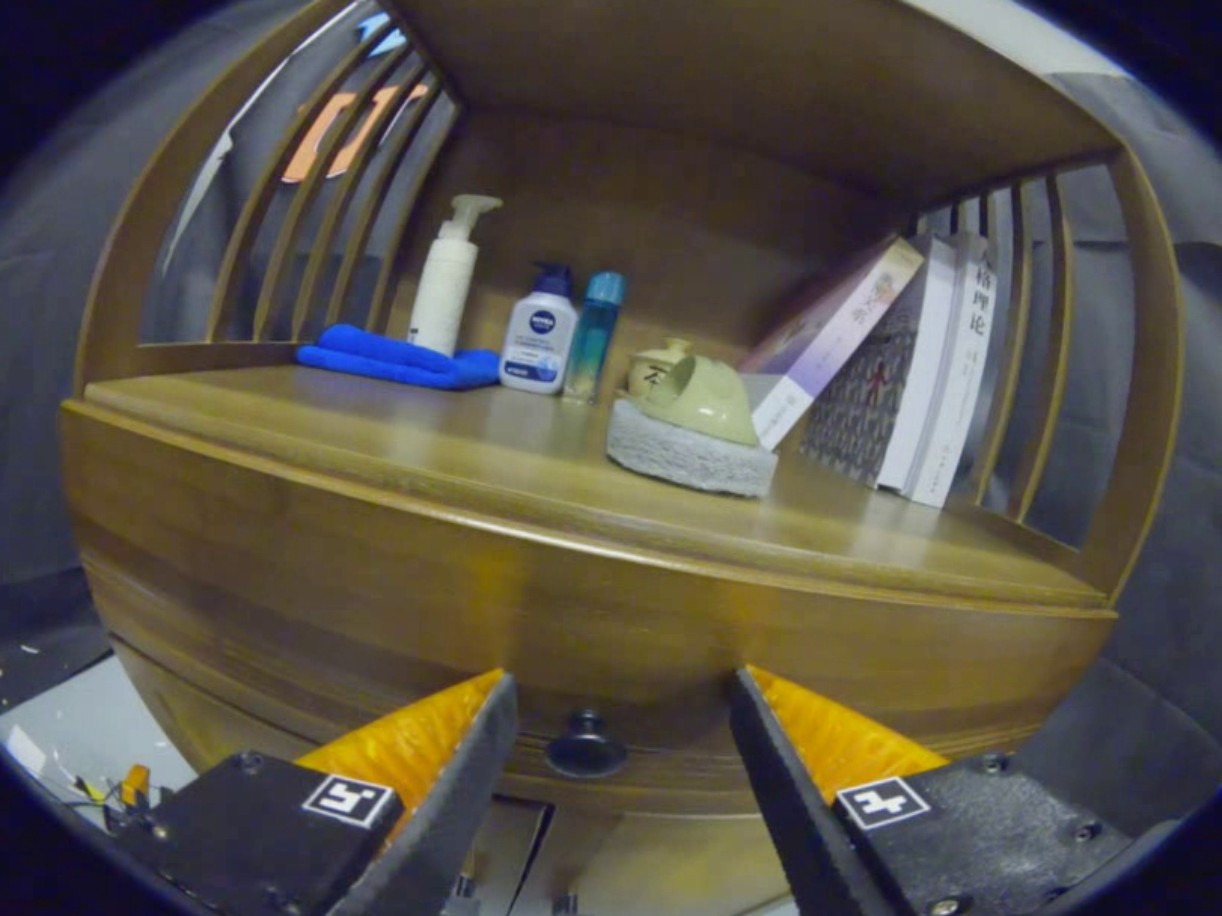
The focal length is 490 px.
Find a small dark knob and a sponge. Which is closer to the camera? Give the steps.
Small dark knob: pixel (582, 754), depth ~ 12.7 cm
Sponge: pixel (708, 464), depth ~ 18.0 cm
Compare the depths: 12.7 < 18.0
Answer: small dark knob
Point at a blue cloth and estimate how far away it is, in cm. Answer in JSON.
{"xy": [353, 351], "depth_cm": 30.8}
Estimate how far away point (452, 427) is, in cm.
19.9
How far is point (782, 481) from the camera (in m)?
0.261
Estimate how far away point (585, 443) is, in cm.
23.0
